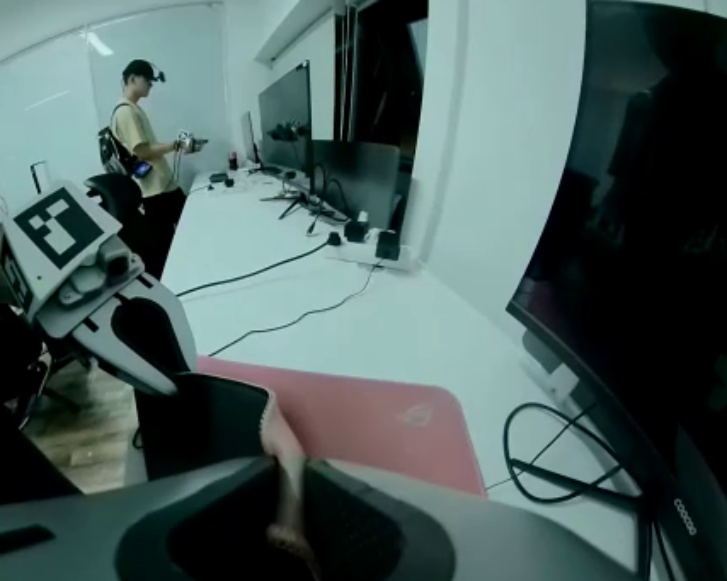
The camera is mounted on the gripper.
From where the picture was taken, the spot at x=435, y=258 is about 0.72 m away.
From where the picture was taken, the spot at x=498, y=426 is about 0.30 m away.
From where the picture was taken, the spot at x=358, y=346 is about 0.38 m away.
